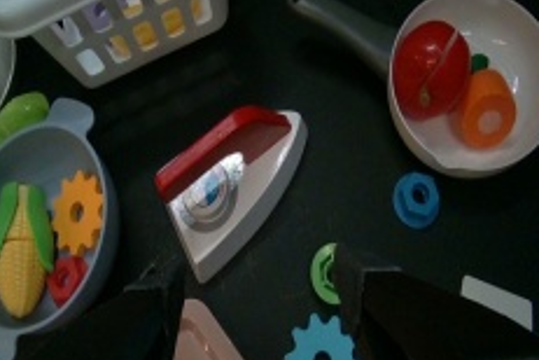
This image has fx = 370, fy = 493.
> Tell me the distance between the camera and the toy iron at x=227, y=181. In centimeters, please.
26.5
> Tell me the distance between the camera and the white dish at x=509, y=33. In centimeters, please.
26.6
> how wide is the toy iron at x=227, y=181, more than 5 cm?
yes
